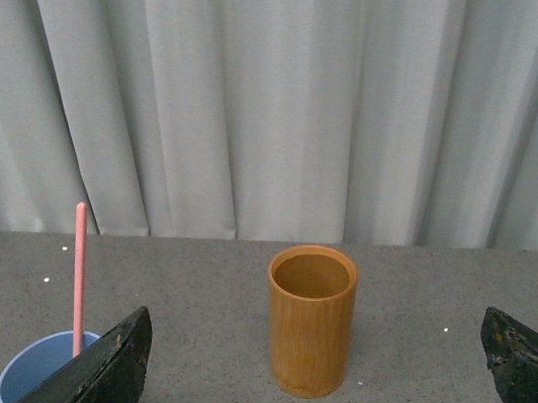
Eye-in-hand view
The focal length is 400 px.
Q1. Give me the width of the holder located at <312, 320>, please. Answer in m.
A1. 0.074 metres

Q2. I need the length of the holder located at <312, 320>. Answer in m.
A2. 0.151 metres

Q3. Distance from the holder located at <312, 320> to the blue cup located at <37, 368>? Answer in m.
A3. 0.227 metres

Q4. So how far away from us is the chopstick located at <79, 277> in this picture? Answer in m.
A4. 0.277 metres

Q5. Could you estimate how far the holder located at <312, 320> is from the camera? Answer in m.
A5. 0.341 metres

